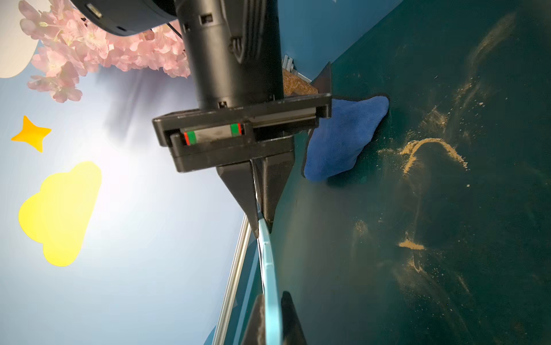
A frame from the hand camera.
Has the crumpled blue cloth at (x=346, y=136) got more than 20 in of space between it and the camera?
nope
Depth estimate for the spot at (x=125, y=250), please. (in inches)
It's 20.0 in away.
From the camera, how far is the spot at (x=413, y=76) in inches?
It's roughly 11.8 in from the lens.
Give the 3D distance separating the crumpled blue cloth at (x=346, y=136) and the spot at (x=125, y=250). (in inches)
roughly 23.3 in
